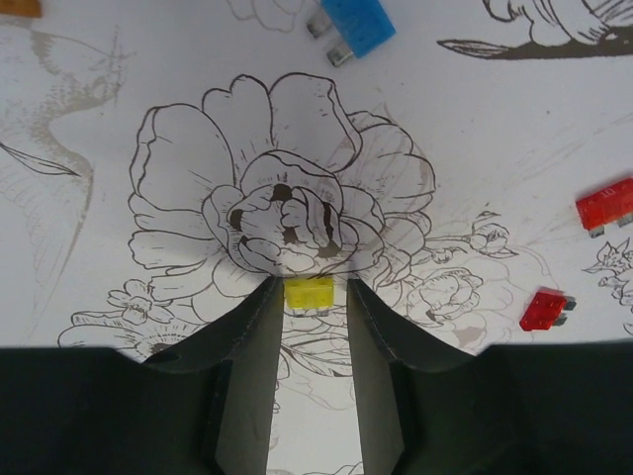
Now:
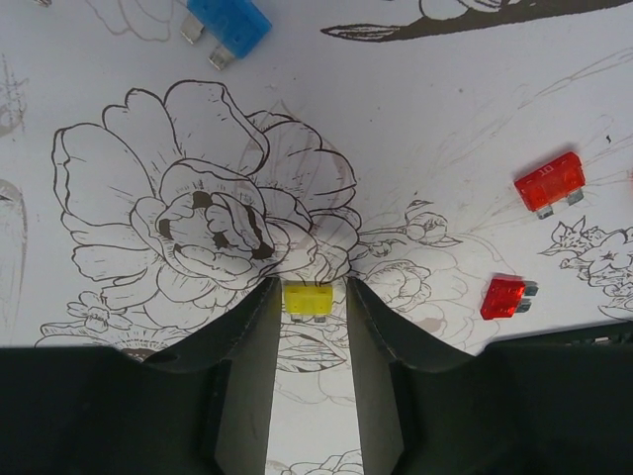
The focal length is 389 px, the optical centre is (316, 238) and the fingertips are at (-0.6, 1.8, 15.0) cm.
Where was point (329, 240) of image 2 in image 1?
[396, 244]
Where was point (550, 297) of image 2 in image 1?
[585, 313]
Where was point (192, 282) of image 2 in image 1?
[249, 277]
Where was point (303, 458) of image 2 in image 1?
[314, 468]
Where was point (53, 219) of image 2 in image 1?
[120, 199]
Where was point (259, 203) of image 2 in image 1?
[338, 201]
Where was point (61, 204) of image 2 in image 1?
[133, 185]
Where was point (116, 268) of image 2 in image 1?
[172, 257]
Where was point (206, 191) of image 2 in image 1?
[288, 184]
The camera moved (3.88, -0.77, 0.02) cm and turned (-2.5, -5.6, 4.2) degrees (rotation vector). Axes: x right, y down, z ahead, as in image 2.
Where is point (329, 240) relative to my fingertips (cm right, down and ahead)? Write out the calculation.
Match in image 1: (396, 244)
Lens distortion: small
With the camera's turn undone = (396, 244) rotated by (2.5, 5.6, -4.2) degrees = (436, 220)
Parallax in x = 436 − 329 = 107 px
Pixels from centre = 436 − 316 = 120 px
Depth = (focal length × move right − pixels from centre × move ahead) ÷ parallax = (389 × 3.88 − 120 × 0.02) ÷ 107 = (1509.32 − 2.4) ÷ 107 = 1506.92 ÷ 107 = 14.1 cm
Right of the camera = (x − centre x) × depth ÷ focal length = (329 − 316) × 14.1 ÷ 389 = 0.5 cm
Down from the camera = (y − centre y) × depth ÷ focal length = (240 − 238) × 14.1 ÷ 389 = 0.1 cm
Offset = (right, down, depth) − fingertips = (0.5, 0.1, 14.1) − (-0.6, 1.8, 15.0) = (1.1, -1.7, -0.9) cm
Between the fingers? maybe
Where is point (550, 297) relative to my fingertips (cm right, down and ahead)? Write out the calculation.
Match in image 1: (585, 313)
Lens distortion: small
With the camera's turn undone = (585, 313) rotated by (2.5, 5.6, -4.2) degrees = (648, 278)
Parallax in x = 648 − 550 = 98 px
Pixels from centre = 648 − 316 = 332 px
Depth = (focal length × move right − pixels from centre × move ahead) ÷ parallax = (389 × 3.88 − 332 × 0.02) ÷ 98 = (1509.32 − 6.64) ÷ 98 = 1502.68 ÷ 98 = 15.3 cm
Right of the camera = (x − centre x) × depth ÷ focal length = (550 − 316) × 15.3 ÷ 389 = 9.2 cm
Down from the camera = (y − centre y) × depth ÷ focal length = (297 − 238) × 15.3 ÷ 389 = 2.3 cm
Offset = (right, down, depth) − fingertips = (9.2, 2.3, 15.3) − (-0.6, 1.8, 15.0) = (9.8, 0.5, 0.3) cm
Between the fingers? no
